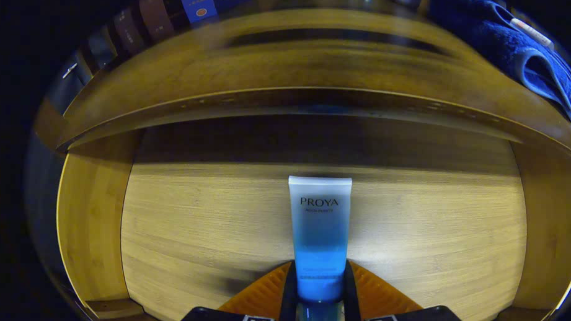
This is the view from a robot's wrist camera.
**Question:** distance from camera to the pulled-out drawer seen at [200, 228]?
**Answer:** 0.168 m.

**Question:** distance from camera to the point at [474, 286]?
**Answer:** 0.094 m.

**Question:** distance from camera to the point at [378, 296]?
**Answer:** 0.073 m.

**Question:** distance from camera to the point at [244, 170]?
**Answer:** 0.182 m.

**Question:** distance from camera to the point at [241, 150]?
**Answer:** 0.189 m.

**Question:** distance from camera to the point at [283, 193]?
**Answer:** 0.167 m.

